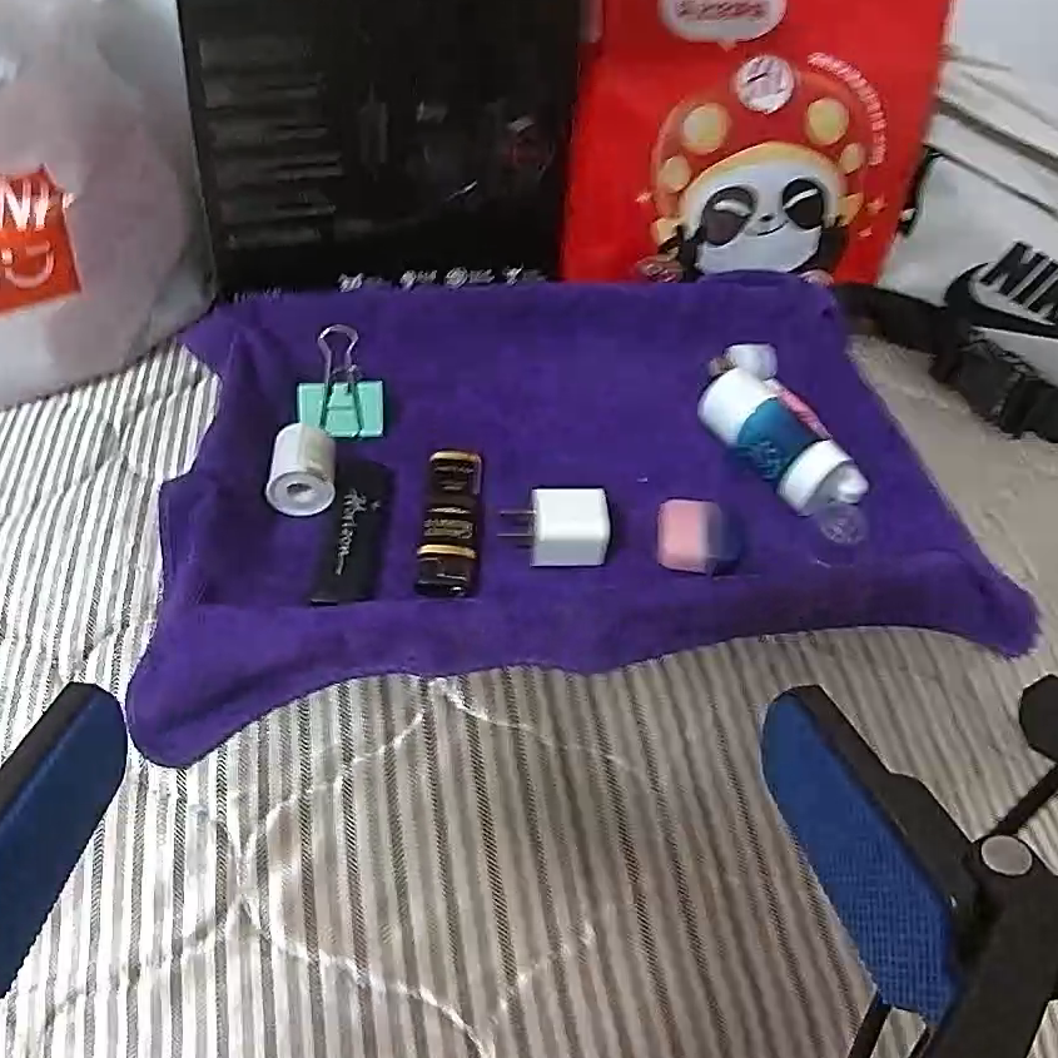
Input: Which way, right or left, is the wrong direction to pan the camera to centre the pink-and-blue case near column 698, row 536? Answer in JSON.
Output: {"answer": "left"}
Input: Suppose the white charger and the green binder clip switched positions. On which side of the green binder clip would the white charger then be, right or left? Answer in JSON.
Output: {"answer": "left"}
Input: If you walked around to the far side and faced the camera, would the white-and-blue bottle near column 769, row 433 be on your left or right relative to the white charger? Answer in JSON.
Output: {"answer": "left"}
Input: If the white-and-blue bottle near column 769, row 433 is tapped gently on its left side as the camera sees it, so it shifts a bit, are the black-and-gold tube and the white-and-blue bottle near column 769, row 433 further apart or closer together afterwards? Answer in JSON.
Output: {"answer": "further apart"}
Input: If the two vertical halves of the frame changed places, would the white cylinder near column 301, row 467 be found to the left of the centre line? Answer in JSON.
Output: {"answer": "no"}
